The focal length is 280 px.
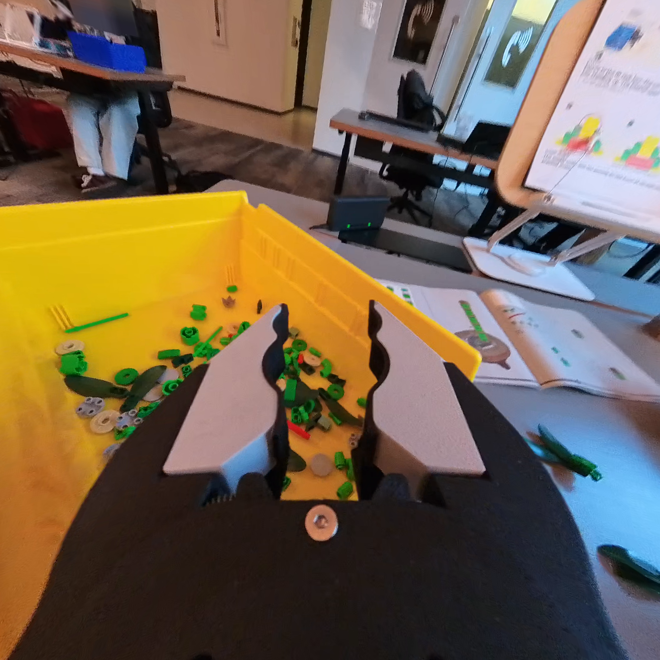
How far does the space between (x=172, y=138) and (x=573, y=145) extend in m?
4.18

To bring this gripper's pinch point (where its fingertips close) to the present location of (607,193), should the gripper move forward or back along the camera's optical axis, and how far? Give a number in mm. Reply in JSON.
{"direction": "forward", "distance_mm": 248}

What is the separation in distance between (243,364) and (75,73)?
2.28m

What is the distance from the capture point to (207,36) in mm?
4994

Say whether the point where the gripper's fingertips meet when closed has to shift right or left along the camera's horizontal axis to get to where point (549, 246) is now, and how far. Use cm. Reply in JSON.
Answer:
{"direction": "right", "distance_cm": 173.4}

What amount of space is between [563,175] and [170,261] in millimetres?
532

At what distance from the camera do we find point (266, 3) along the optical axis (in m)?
4.61

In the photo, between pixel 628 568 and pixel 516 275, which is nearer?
pixel 628 568

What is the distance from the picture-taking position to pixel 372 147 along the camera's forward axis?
1.49 metres

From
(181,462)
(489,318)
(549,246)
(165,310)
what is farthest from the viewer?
(549,246)

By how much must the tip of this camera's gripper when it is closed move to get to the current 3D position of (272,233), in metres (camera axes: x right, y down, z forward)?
(-0.057, -0.083, 0.125)

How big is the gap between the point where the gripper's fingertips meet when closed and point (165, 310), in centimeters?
21.5

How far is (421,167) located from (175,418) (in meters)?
1.80

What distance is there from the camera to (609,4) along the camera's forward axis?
1.095ft

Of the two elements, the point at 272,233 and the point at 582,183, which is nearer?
the point at 272,233

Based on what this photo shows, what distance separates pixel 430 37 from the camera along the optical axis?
3.16 meters

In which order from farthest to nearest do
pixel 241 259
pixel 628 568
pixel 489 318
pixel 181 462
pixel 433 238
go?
1. pixel 433 238
2. pixel 489 318
3. pixel 241 259
4. pixel 628 568
5. pixel 181 462

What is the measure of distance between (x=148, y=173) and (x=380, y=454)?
3026 millimetres

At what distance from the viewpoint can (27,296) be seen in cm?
21.3

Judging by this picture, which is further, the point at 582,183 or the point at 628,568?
the point at 582,183

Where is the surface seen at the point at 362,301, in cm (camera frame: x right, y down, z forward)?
(2.6, -2.3, 22.5)

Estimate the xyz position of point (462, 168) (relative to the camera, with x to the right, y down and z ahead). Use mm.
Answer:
(765, -934, 1599)

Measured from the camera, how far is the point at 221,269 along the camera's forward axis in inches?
12.71

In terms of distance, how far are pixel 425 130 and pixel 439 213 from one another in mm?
1530

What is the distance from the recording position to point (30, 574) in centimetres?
8.8

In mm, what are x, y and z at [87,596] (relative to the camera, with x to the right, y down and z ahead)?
(-39, 43, 45)

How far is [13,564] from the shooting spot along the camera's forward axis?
8.3 centimetres
